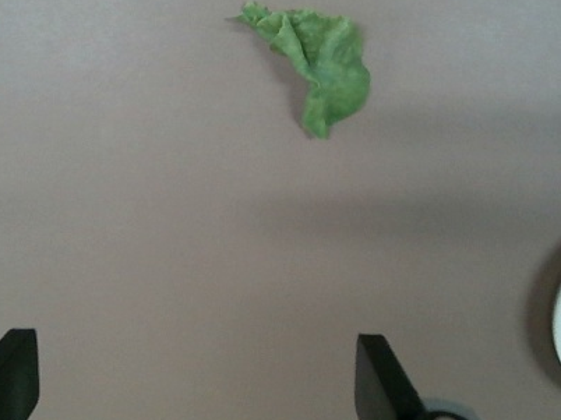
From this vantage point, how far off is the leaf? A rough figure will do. ~17 inches
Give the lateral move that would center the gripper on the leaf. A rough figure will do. Right: 3 inches
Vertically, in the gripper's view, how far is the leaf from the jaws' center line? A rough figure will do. Up: 5 inches
